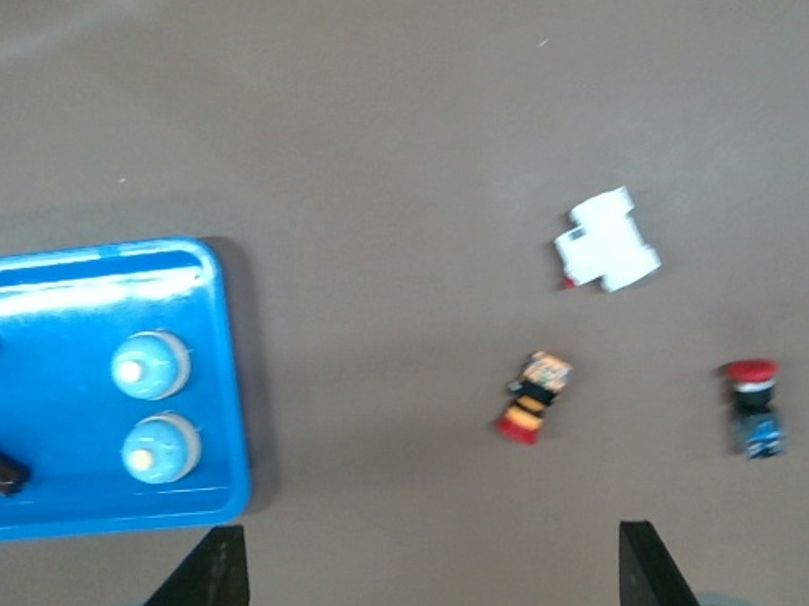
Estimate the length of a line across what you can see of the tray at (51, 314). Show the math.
Real span ≈ 26.3 cm
Edge pixels: (77, 249), (101, 532)
Span in the image = √((101 - 77)² + (532 - 249)²) = 284 px
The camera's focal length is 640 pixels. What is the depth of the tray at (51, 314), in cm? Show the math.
Distance from the camera = focal length × real span / span in the image = 640 × 26.3 / 284 = 59.3 cm
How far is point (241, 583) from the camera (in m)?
0.15
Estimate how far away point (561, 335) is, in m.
0.56
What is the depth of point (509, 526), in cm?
58.2
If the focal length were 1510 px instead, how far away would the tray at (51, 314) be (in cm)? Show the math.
Distance from the camera = focal length × real span / span in the image = 1510 × 26.3 / 284 = 139.8 cm
